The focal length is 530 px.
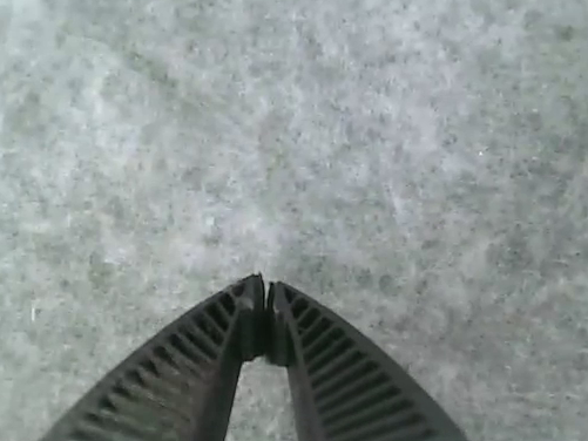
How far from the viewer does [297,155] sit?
0.449ft

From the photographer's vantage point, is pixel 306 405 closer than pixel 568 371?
Yes

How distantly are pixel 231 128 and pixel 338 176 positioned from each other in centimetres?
3.0

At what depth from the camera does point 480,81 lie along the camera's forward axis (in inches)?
5.57

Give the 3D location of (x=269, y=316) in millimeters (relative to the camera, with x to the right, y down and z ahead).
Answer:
(-6, 22, 123)

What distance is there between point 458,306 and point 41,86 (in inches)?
4.71

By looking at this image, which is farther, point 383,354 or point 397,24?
point 397,24

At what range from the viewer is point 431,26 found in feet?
0.467

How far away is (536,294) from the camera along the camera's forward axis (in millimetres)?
136

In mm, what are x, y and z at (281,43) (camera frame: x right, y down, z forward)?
(-3, -47, 140)

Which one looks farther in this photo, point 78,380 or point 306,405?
point 78,380

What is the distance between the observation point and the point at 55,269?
0.132 meters

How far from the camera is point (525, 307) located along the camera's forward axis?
136mm

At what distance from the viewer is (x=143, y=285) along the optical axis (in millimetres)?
132

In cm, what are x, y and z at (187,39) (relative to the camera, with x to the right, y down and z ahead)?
(-2.8, -4.7, 13.8)

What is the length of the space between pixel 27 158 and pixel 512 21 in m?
0.132

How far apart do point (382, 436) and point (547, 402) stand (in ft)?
0.244

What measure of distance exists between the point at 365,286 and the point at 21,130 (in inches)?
3.73

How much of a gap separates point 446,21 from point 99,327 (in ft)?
0.395

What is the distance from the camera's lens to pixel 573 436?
0.134m

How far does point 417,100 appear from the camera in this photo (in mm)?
140
